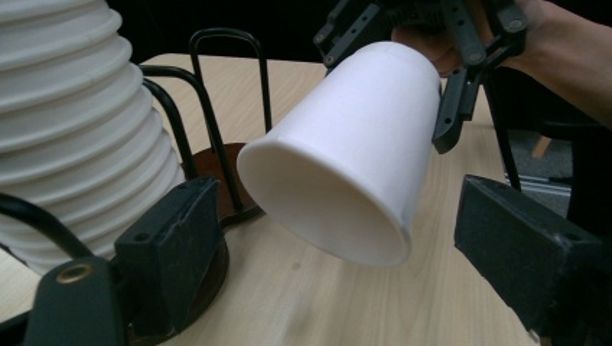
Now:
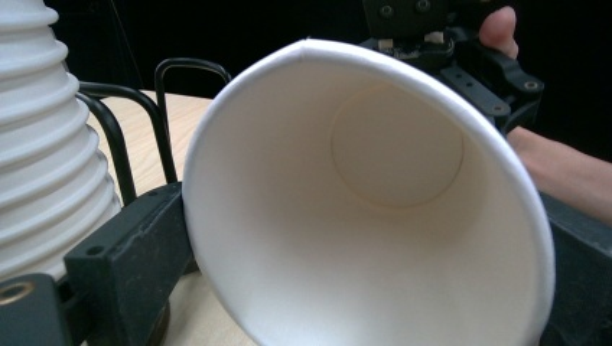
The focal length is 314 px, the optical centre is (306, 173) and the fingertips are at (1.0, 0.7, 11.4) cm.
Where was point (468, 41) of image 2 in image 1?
out of view
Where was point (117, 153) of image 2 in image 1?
[176, 128]
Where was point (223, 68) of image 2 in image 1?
[250, 35]
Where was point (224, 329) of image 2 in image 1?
[275, 265]
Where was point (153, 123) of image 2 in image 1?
[199, 96]
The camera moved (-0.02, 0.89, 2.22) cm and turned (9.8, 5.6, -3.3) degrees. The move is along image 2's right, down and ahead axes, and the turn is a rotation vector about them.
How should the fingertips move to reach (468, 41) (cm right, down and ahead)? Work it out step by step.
Same point in image 1: out of view, so can't triangulate
Estimated depth ~ 17.0 cm
Right of the camera = (x - centre x) * depth / focal length = (468 - 306) * 17.0 / 314 = 8.8 cm
Down from the camera = (y - centre y) * depth / focal length = (41 - 173) * 17.0 / 314 = -7.1 cm
Offset = (right, down, depth) - fingertips = (8.8, -7.1, 17.0) - (1.0, 0.7, 11.4) = (7.8, -7.8, 5.6) cm
Is that point where the fingertips would close? no
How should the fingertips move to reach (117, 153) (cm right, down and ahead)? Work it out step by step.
Same point in image 1: (176, 128)
Lens distortion: small
With the camera's turn undone = (176, 128) rotated by (-9.8, -5.6, 3.3) degrees = (142, 173)
Disparity in x = 142 - 117 = 25 px
Pixels from centre = 142 - 306 = -164 px
Depth = (focal length * move right - pixels from centre * move ahead) / disparity = (314 * (-0.02) - (-164) * 2.22) / 25 = (-6.28 - (-364.08)) / 25 = 357.8 / 25 = 14.3 cm
Right of the camera = (x - centre x) * depth / focal length = (117 - 306) * 14.3 / 314 = -8.6 cm
Down from the camera = (y - centre y) * depth / focal length = (153 - 173) * 14.3 / 314 = -0.9 cm
Offset = (right, down, depth) - fingertips = (-8.6, -0.9, 14.3) - (1.0, 0.7, 11.4) = (-9.6, -1.6, 2.9) cm
Is that point where the fingertips would close? no
